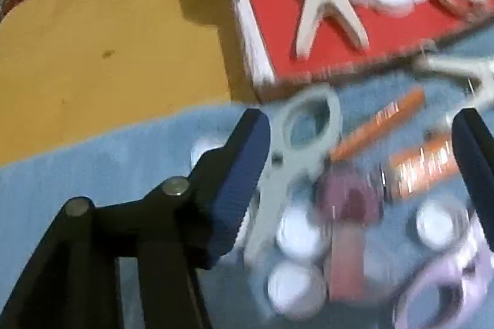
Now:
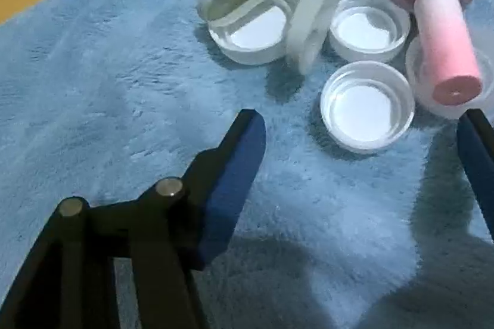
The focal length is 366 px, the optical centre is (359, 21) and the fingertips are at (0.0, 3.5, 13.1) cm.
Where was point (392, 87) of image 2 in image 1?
[313, 282]
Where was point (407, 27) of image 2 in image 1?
[327, 241]
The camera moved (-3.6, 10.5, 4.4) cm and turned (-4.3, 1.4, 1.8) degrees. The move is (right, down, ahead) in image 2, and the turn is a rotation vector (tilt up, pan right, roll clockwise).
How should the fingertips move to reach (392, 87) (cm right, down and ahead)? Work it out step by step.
In image 1: (313, 282)
Lens distortion: too large to triangulate
Depth ≈ 12.7 cm
Right of the camera = (x - centre x) · depth / focal length = (392 - 359) · 12.7 / 366 = 1.1 cm
Down from the camera = (y - centre y) · depth / focal length = (87 - 21) · 12.7 / 366 = 2.3 cm
From the fingertips = (right, down, depth) - fingertips = (1.1, 2.3, 12.7) - (0.0, 3.5, 13.1) = (1.1, -1.2, -0.4) cm
Between the fingers? maybe
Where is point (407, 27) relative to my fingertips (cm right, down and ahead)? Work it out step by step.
In image 1: (327, 241)
Lens distortion: too large to triangulate
Depth ≈ 14.0 cm
Right of the camera = (x - centre x) · depth / focal length = (407 - 359) · 14.0 / 366 = 1.8 cm
Down from the camera = (y - centre y) · depth / focal length = (27 - 21) · 14.0 / 366 = 0.2 cm
From the fingertips = (right, down, depth) - fingertips = (1.8, 0.2, 14.0) - (0.0, 3.5, 13.1) = (1.8, -3.3, 0.9) cm
Between the fingers? no
